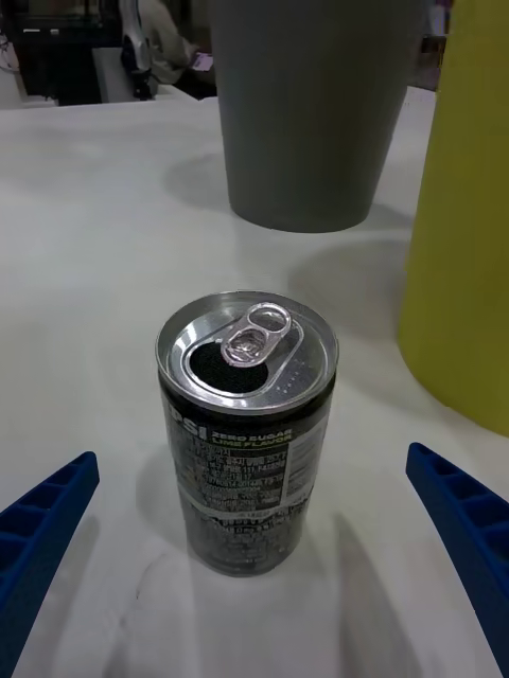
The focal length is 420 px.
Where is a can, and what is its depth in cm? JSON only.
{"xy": [247, 424], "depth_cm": 10.5}
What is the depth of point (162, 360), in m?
0.114
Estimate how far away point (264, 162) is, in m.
0.378
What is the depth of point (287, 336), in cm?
12.2
